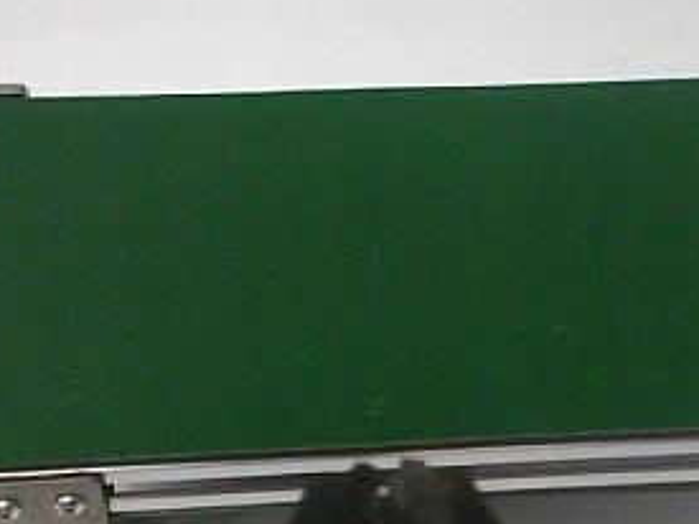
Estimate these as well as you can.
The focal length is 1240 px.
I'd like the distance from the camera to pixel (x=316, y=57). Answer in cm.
Approximately 54.9 cm.

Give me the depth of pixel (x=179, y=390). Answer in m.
Approximately 0.331 m.

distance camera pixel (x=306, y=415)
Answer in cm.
Approximately 32.6 cm.

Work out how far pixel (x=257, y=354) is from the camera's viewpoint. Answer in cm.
Approximately 34.1 cm.

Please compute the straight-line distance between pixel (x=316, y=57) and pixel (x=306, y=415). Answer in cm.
Approximately 25.8 cm.

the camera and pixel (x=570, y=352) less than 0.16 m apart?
No.

